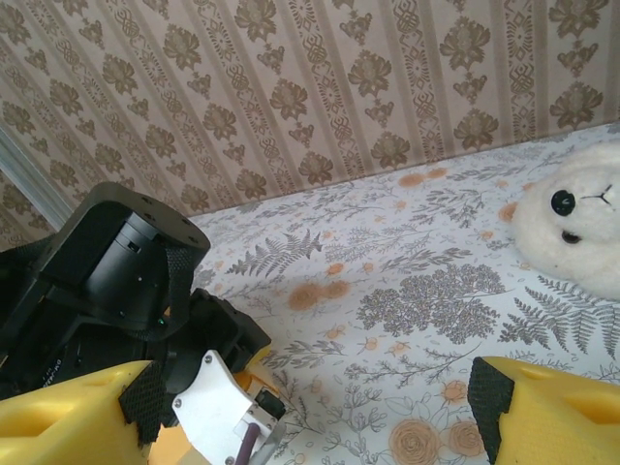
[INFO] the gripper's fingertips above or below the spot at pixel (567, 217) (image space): below
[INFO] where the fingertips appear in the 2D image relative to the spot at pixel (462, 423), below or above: above
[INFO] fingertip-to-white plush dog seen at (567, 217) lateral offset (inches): 8 to the right
